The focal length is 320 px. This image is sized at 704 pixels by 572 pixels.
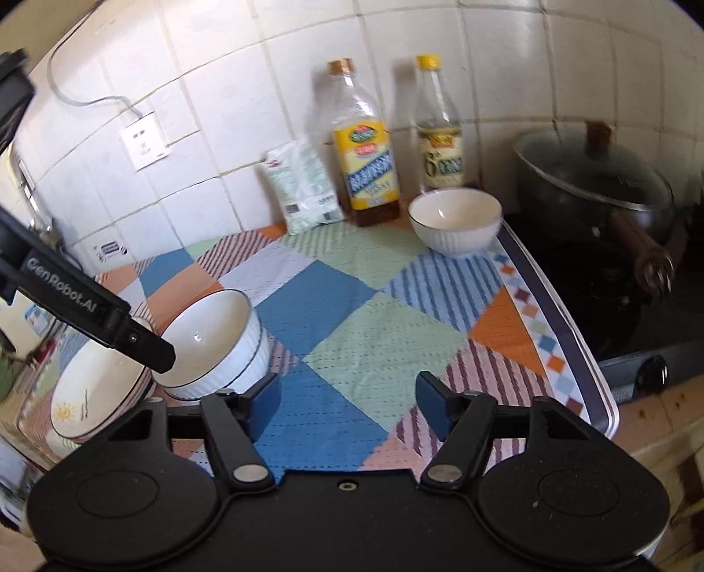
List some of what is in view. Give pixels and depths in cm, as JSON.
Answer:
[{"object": "white packet", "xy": [304, 189], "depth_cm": 48.6}, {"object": "single white bowl", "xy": [455, 220], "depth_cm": 41.2}, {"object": "black lidded pot", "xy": [594, 185], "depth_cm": 27.9}]

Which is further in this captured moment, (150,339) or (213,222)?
(213,222)

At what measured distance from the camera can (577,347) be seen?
256 millimetres

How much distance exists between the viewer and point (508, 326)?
0.985 feet

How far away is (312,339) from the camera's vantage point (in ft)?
1.151

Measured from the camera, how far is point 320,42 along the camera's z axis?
1.211 feet

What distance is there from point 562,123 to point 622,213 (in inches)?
12.54

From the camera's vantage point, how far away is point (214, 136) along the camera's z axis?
47.1 cm

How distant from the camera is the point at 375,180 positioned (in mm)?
456

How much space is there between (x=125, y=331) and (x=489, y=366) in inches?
10.92

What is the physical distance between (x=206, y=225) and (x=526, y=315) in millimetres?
568

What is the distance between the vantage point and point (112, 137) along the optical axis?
44.6cm

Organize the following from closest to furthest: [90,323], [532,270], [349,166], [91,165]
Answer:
[90,323] → [532,270] → [349,166] → [91,165]

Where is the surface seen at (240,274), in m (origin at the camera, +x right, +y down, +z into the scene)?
(-0.165, -0.049, 0.487)

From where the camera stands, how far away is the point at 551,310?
0.297 m

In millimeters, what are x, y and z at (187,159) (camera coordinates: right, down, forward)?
(-287, -263, 496)

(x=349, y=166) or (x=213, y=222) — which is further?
(x=213, y=222)

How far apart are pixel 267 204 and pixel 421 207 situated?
0.290 metres
